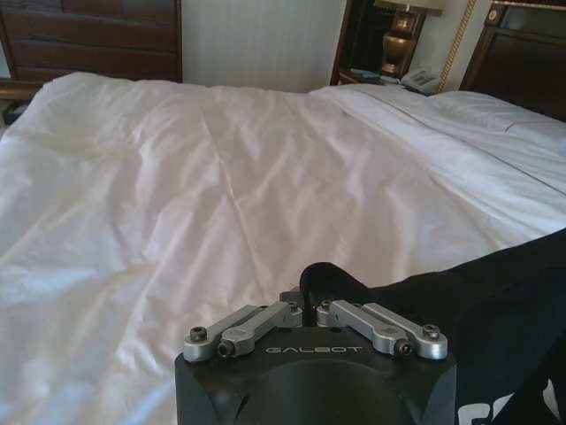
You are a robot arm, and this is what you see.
[request] Depth reading at the surface at (x=402, y=223)? Roughly is fine.
[reply] 0.7 m
[request] Depth reading at the surface at (x=173, y=29)? Roughly is fine.
[reply] 2.5 m
[request] Depth reading at the surface at (x=36, y=47)? Roughly is fine.
[reply] 2.3 m
[request] Depth reading at the surface at (x=344, y=77)? Roughly is fine.
[reply] 2.3 m
[request] Depth reading at the surface at (x=290, y=38)? Roughly is fine.
[reply] 3.3 m
[request] Depth reading at the surface at (x=474, y=185)? Roughly is fine.
[reply] 0.9 m
